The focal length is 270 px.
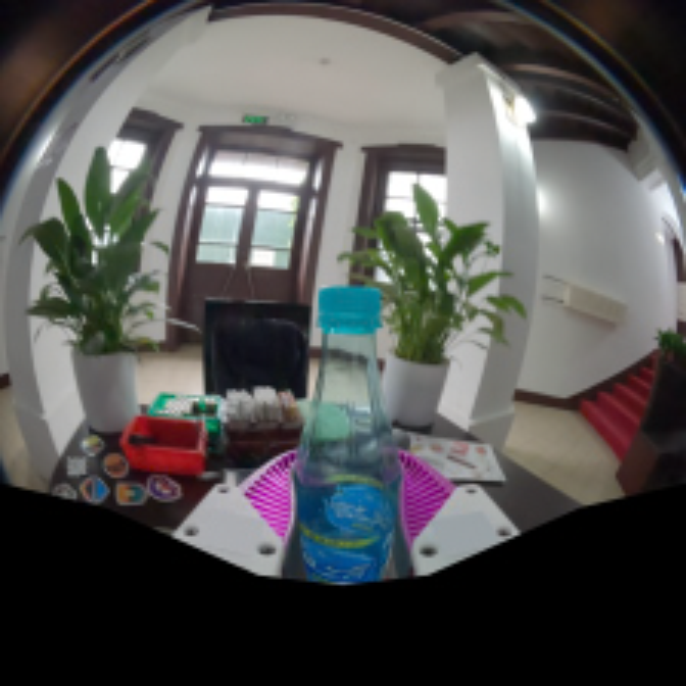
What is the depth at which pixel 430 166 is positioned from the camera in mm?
2746

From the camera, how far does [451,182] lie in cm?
127.3

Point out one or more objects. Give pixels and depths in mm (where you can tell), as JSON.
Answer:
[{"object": "white pot", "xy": [414, 393], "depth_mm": 575}, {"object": "red box", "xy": [163, 445]}, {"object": "blue label", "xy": [347, 546]}, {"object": "green sign", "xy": [258, 120], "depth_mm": 2349}, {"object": "red-carpeted stair", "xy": [638, 405]}, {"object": "clear plastic water bottle", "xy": [347, 445]}]

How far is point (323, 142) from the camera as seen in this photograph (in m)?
2.70

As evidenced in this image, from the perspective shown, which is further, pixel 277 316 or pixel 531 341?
pixel 531 341

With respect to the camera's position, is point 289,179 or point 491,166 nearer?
point 491,166

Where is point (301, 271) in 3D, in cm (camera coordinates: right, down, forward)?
(-54.8, -89.7, 329.9)

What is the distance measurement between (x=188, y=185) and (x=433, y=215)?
3.26 metres

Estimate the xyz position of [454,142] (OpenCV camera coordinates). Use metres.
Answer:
(0.682, -1.233, 1.193)

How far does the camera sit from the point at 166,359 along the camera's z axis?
2.58 metres

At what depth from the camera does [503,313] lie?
1118 mm

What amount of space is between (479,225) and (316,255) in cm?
286.9

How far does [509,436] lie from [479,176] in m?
2.03

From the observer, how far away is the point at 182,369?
8.040ft

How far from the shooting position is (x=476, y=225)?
1.510 feet

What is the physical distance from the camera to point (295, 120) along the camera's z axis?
251.3 centimetres

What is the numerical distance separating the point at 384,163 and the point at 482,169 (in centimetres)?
243.8

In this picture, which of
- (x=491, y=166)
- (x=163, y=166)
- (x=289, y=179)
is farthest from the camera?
(x=289, y=179)
